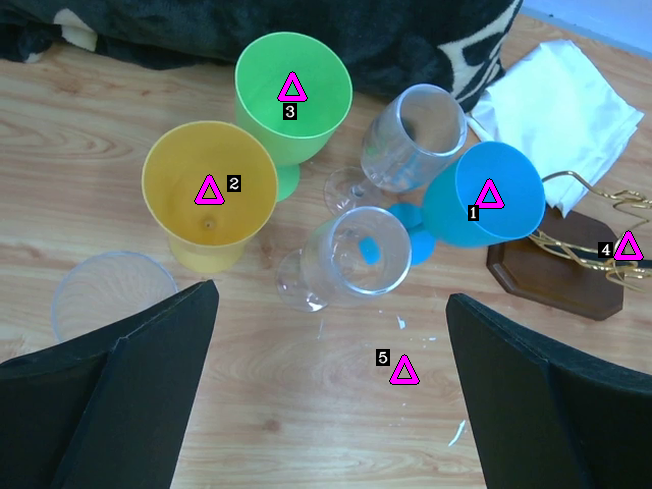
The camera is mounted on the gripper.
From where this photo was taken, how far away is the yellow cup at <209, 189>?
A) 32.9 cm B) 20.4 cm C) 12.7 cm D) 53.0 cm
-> A
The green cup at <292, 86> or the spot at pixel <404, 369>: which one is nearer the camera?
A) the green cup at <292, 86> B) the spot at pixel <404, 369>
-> A
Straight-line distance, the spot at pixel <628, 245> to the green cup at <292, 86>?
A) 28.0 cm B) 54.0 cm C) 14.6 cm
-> B
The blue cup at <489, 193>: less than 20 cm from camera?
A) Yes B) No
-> B
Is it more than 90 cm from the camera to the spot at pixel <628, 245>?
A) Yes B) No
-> B
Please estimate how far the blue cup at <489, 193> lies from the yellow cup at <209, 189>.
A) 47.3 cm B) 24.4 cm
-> B
